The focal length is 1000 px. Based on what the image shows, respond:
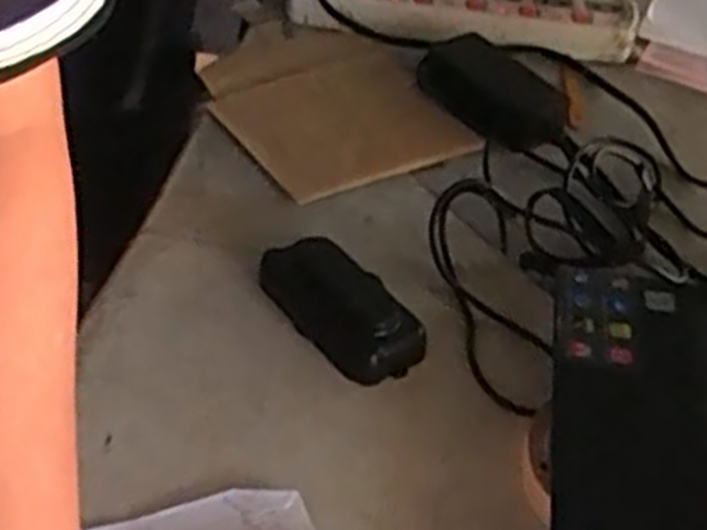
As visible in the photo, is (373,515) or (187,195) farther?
(187,195)

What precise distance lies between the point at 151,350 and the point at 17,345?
0.642 feet

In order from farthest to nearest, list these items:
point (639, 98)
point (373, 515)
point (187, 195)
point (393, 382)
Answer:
point (639, 98) → point (187, 195) → point (393, 382) → point (373, 515)

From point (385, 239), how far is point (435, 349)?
4.01 inches

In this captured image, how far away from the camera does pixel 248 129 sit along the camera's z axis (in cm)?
67.6

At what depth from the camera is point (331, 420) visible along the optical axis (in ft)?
1.63

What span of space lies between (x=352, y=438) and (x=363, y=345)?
5.5cm

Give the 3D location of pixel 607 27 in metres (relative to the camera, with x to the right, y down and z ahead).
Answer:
(0.195, -0.182, 0.774)

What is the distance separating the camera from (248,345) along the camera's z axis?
1.772 feet

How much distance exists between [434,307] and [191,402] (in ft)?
0.49

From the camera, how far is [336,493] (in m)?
0.46

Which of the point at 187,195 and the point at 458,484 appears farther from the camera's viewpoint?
the point at 187,195

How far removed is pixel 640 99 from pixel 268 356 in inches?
14.80

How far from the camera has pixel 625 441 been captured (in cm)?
45.4

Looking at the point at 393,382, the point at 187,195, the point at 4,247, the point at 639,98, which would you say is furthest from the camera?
the point at 639,98

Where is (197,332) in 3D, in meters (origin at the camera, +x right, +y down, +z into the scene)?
(-0.085, 0.037, 0.544)

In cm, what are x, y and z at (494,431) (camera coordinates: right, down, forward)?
(7.0, 8.3, 49.5)

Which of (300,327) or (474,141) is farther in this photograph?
(474,141)

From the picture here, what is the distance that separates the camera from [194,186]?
0.64 m

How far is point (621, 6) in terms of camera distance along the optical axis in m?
0.79

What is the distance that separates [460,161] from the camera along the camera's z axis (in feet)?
2.19

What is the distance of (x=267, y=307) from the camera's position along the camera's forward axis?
0.56m

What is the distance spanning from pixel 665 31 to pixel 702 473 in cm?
48.4
